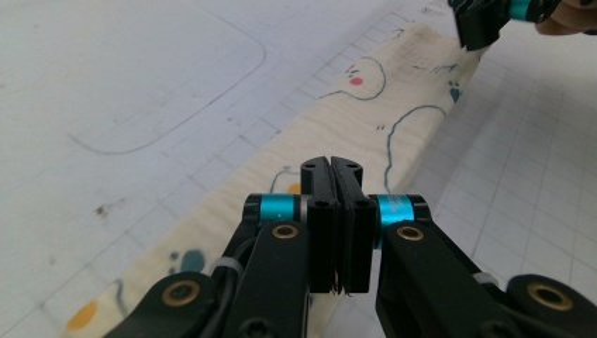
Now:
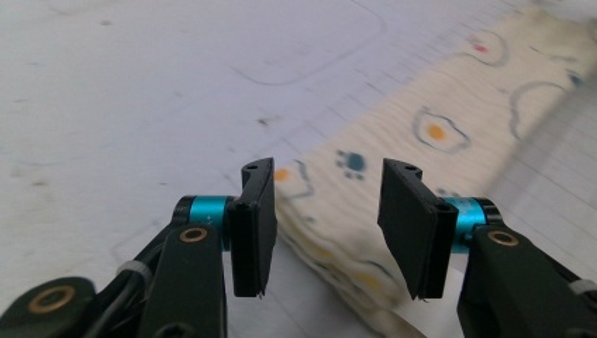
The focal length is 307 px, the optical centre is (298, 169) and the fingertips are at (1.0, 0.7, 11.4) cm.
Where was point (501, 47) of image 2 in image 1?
[380, 74]
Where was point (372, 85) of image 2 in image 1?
[244, 136]
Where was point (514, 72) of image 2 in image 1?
[393, 102]
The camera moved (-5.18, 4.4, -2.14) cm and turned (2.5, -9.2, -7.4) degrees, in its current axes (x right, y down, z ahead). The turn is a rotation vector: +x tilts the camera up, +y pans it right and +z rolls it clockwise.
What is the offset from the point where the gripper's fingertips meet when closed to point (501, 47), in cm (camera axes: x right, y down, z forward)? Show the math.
Same point in image 1: (380, 74)
Lens distortion: small
With the camera's turn undone = (380, 74) rotated by (-2.5, 9.2, 7.4) degrees = (446, 98)
Disparity in x = 446 - 501 = -55 px
Pixels from centre = 446 - 298 = 148 px
Depth = (focal length * move right - pixels from centre * move ahead) / disparity = (307 * (-5.18) - 148 * (-2.14)) / (-55) = (-1590.26 - (-316.72)) / (-55) = -1273.54 / (-55) = 23.2 cm
Right of the camera ~ 15.6 cm
Down from the camera ~ -9.3 cm
Offset = (right, down, depth) - fingertips = (15.6, -9.3, 23.2) - (1.0, 0.7, 11.4) = (14.6, -10.0, 11.8) cm
Between the fingers? no
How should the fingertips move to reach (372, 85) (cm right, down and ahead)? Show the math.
Same point in image 1: (244, 136)
Lens distortion: small
With the camera's turn undone = (244, 136) rotated by (-2.5, 9.2, 7.4) degrees = (298, 146)
Disparity in x = 298 - 372 = -74 px
Pixels from centre = 298 - 298 = 0 px
Depth = (focal length * move right - pixels from centre * move ahead) / disparity = (307 * (-5.18) - 0 * (-2.14)) / (-74) = (-1590.26 - 0) / (-74) = -1590.26 / (-74) = 21.5 cm
Right of the camera = (x - centre x) * depth / focal length = (372 - 298) * 21.5 / 307 = 5.2 cm
Down from the camera = (y - centre y) * depth / focal length = (85 - 169) * 21.5 / 307 = -5.9 cm
Offset = (right, down, depth) - fingertips = (5.2, -5.9, 21.5) - (1.0, 0.7, 11.4) = (4.2, -6.6, 10.1) cm
Between the fingers? no
